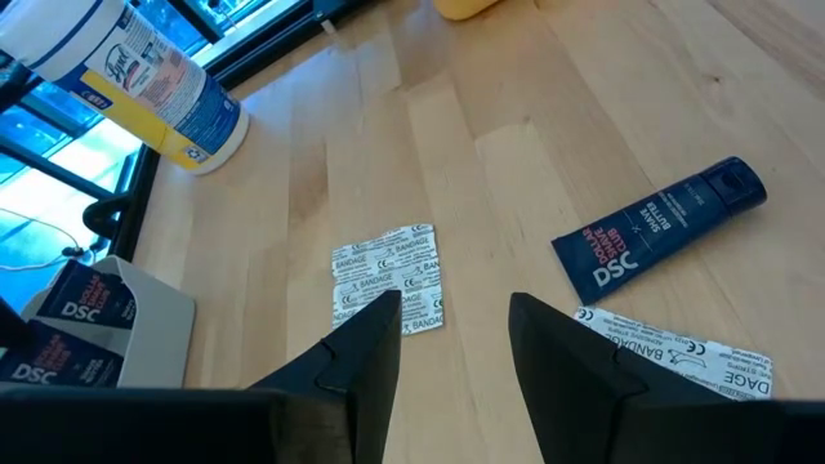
- Which horizontal direction in the camera image points from the silvery packet at x=388, y=273 toward the dark tube marked dsc at x=658, y=232: left or right?
- right
- After a horizontal flip of the image, would the silvery packet at x=388, y=273 sit on the left side of the dark tube marked dsc at x=658, y=232?
- no
